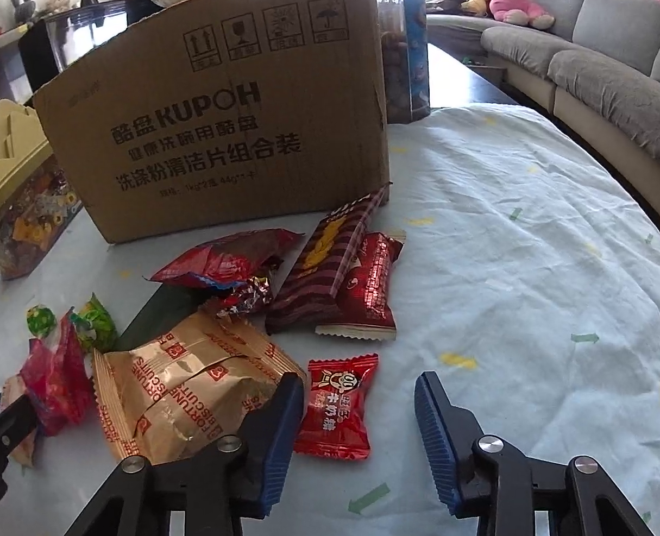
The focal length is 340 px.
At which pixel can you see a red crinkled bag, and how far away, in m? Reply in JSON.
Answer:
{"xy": [230, 256], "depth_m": 0.141}

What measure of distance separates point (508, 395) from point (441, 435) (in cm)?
5.2

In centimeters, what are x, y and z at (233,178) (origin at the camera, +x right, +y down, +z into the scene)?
(-6.0, -5.5, 19.5)

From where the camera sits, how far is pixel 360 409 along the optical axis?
113mm

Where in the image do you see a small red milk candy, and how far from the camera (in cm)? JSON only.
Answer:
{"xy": [338, 411], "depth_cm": 11.1}

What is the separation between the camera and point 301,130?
0.170m

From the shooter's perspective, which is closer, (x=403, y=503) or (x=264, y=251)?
(x=403, y=503)

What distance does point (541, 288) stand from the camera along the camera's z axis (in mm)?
142

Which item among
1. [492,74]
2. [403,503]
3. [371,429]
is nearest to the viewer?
[403,503]

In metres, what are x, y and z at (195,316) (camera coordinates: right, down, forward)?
(-0.059, 0.020, 0.137)

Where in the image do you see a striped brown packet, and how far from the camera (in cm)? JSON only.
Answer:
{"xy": [327, 270], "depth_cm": 13.9}

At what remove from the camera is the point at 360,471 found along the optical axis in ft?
0.335

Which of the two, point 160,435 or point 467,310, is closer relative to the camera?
point 160,435

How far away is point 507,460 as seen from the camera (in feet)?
0.203

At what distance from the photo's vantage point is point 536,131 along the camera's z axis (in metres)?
0.259

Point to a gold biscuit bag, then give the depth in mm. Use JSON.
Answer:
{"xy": [192, 395], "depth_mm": 103}

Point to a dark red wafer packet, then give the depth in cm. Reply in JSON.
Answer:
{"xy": [371, 291], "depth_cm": 13.9}

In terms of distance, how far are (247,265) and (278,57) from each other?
0.334 ft

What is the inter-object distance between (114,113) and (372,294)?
0.184 m

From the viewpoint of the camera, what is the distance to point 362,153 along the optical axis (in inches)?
7.06

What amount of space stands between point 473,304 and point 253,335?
9.9 cm

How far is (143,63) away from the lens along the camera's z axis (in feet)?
0.445
